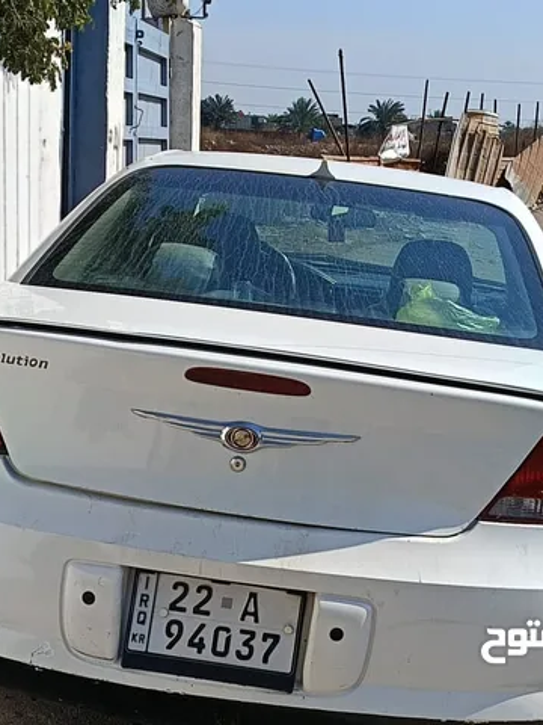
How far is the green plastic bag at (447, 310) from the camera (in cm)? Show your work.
Opposite edges: (398, 308), (500, 323)
Physical size: about 27.5 cm
Apparent size = sqrt((500 - 398)^2 + (323 - 308)^2) = 103 px
Focal length: about 1110 px
Depth = focal length * physical size / apparent size = 1110 * 27.5 / 103 = 296.4 cm
